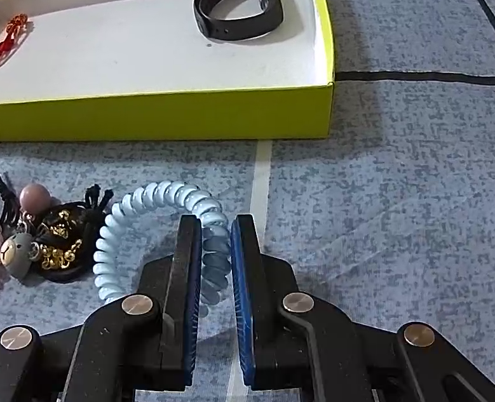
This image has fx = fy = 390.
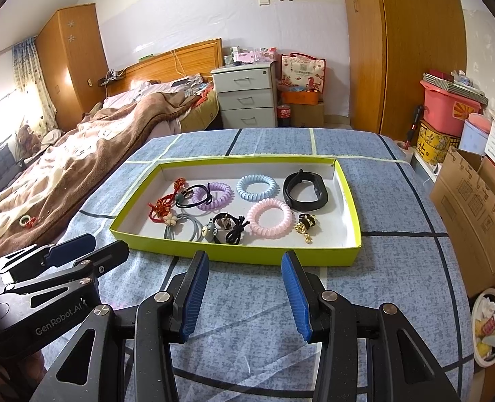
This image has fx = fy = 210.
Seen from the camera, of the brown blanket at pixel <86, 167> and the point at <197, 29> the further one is the point at <197, 29>.
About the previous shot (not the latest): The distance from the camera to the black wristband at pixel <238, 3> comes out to 23.6 centimetres.
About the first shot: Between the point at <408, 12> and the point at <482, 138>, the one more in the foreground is the point at <482, 138>.
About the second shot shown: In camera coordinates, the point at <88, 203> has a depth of 31.5 centimetres.
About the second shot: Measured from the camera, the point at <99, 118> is 135.2 centimetres away.
